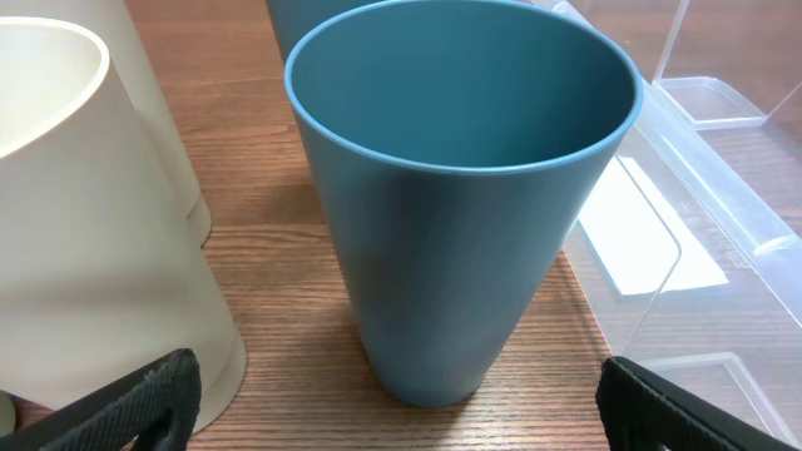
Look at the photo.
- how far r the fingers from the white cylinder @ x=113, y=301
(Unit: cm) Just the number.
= 9.4
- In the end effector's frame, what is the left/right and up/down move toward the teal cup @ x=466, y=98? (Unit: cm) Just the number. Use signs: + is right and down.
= 2.5, -4.9
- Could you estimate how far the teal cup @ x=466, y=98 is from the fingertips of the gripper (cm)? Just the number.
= 10.2
